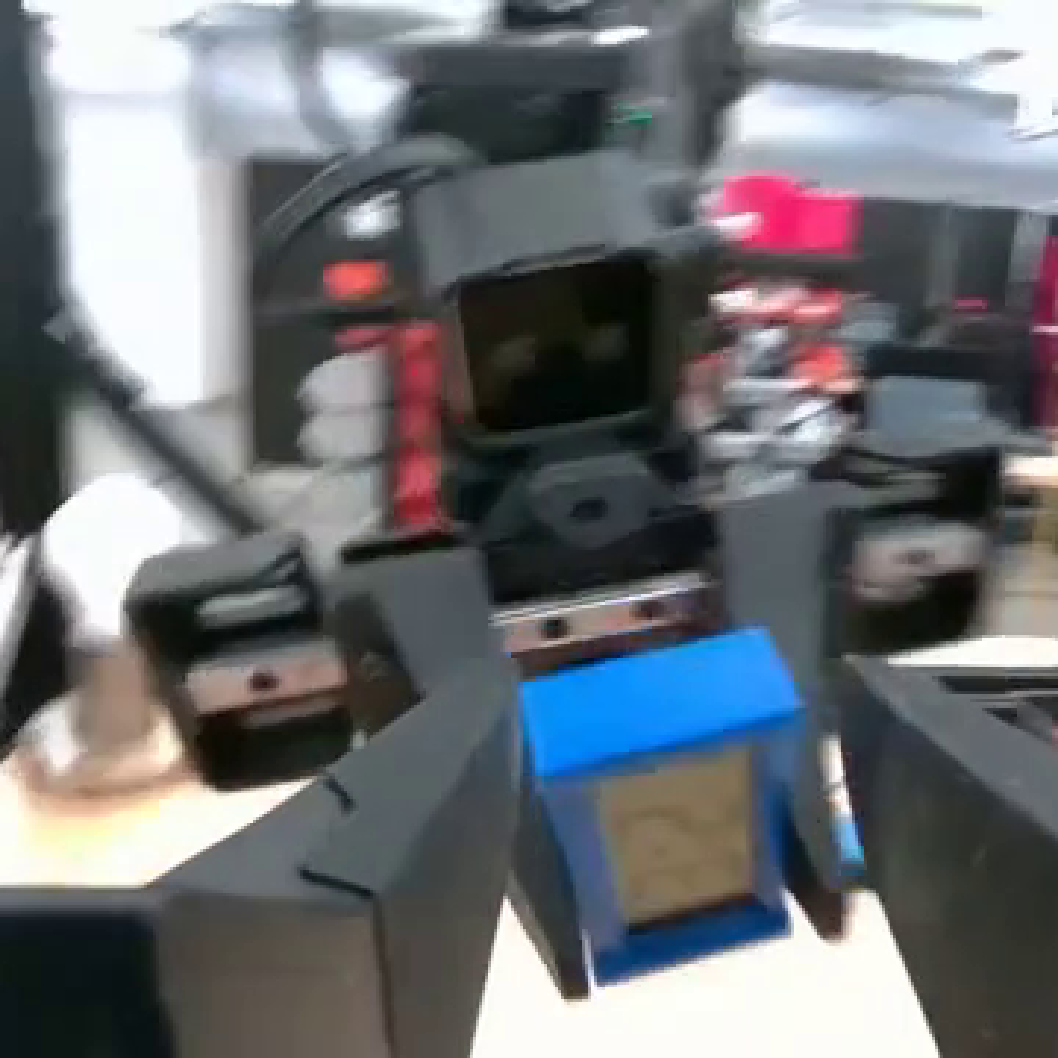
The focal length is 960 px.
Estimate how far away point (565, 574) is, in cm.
20.0
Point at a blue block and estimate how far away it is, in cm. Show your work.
Location: (662, 733)
Endpoints: (557, 834), (795, 771)
Size in pixels = sqrt((795 - 557)^2 + (834 - 771)^2) = 246 px
True size: about 2.9 cm
Distance = focal length * true size / size in pixels = 960 * 2.9 / 246 = 11.3 cm
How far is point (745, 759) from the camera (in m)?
0.109
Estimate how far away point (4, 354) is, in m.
0.501
